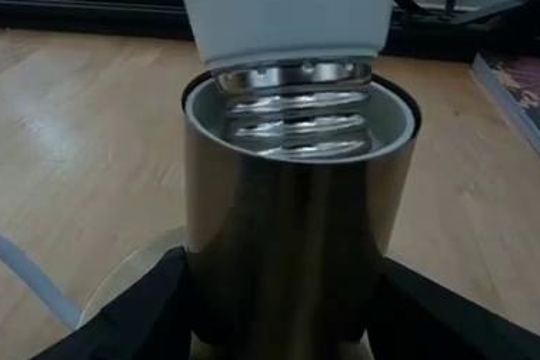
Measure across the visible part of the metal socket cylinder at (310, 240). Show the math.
Actual size ≈ 3.6 cm
Endpoints: (188, 240), (386, 241)
Apparent size = sqrt((386 - 188)^2 + (241 - 240)^2) = 198 px
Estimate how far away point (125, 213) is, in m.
0.18
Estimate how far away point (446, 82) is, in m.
0.29
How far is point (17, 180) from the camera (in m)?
0.19
